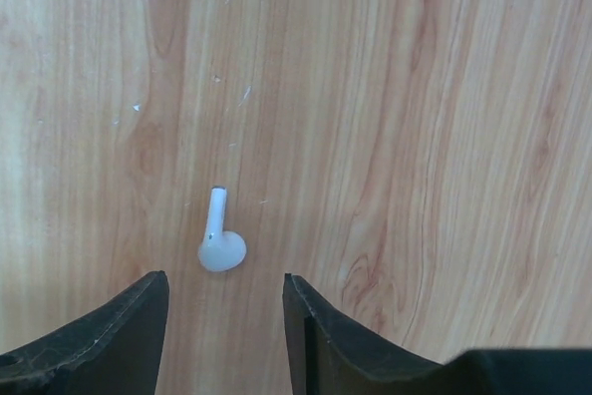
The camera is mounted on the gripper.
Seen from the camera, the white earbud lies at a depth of 0.17 m.
